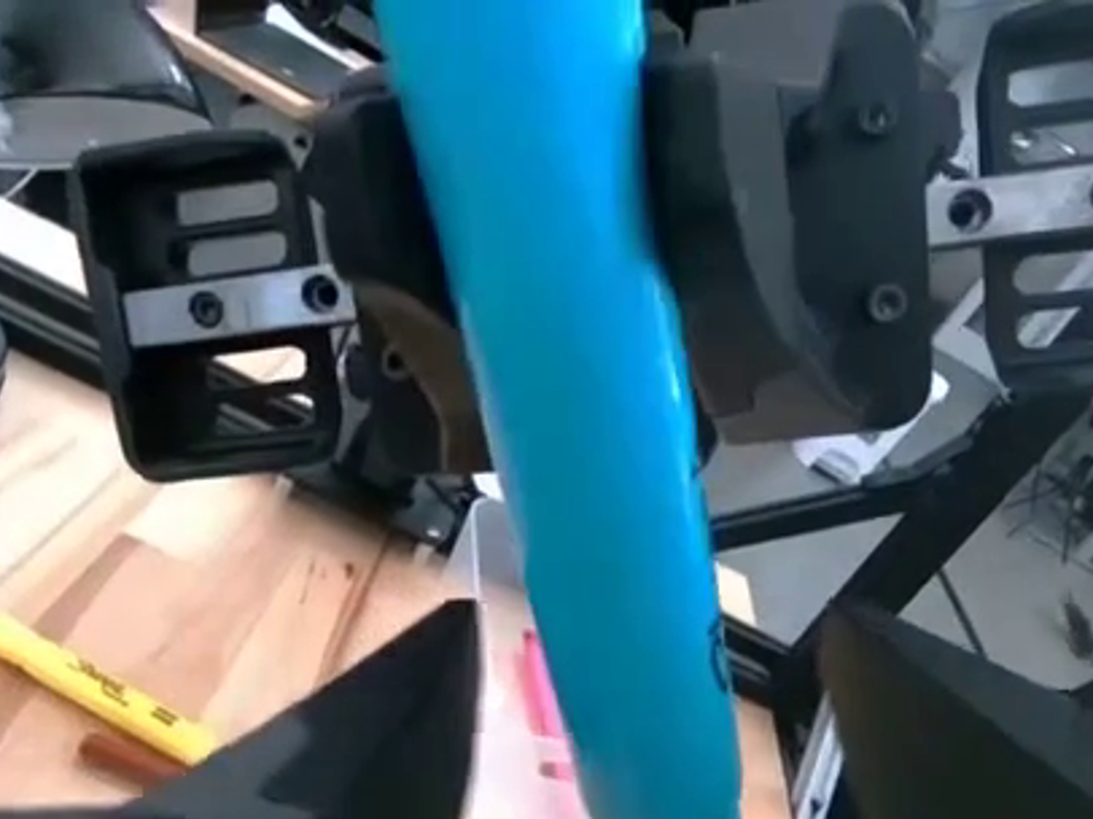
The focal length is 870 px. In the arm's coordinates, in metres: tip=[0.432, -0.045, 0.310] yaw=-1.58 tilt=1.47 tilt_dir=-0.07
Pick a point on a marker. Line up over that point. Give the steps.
Marker: at (574, 462)
Where the gripper would land: below the picture
Error right in the picture: about -0.024 m
Error up in the picture: about -0.012 m (measured parallel to the ground, though from here the point appears above the landing spot)
Picture right, in the arm's axes = (cos(yaw), sin(yaw)) = (cos(-1.58), sin(-1.58)) = (-0.009, -1.000)
Picture up, in the arm's axes = (-sin(yaw), cos(yaw)) = (1.000, -0.009)
Move = error right * picture right + error up * picture up = -0.024 * (-0.009, -1.000) + (-0.012) * (1.000, -0.009) = (-0.012, 0.024) m
Target = tip + move = (0.432, -0.045) + (-0.012, 0.024) = (0.420, -0.021) m
Distance to move = sqrt((-0.012)^2 + 0.024^2) = 0.027 m
Lined up before moving (within 0.02 m)? 0.027 >= 0.02, so no
